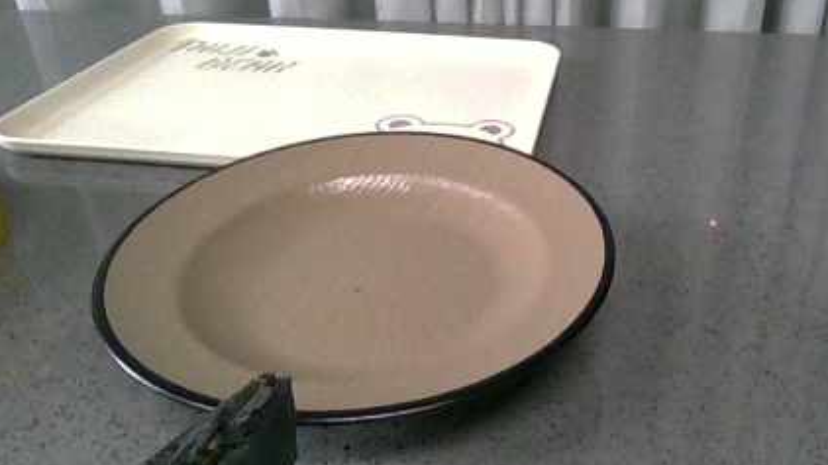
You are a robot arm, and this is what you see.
**Question:** What's the depth to the brown plate seen at (395, 271)?
A) 15 cm
B) 38 cm
C) 9 cm
D) 24 cm
**Answer:** B) 38 cm

**Question:** The brown plate seen at (395, 271): left or right of the hand?
A) left
B) right
**Answer:** A) left

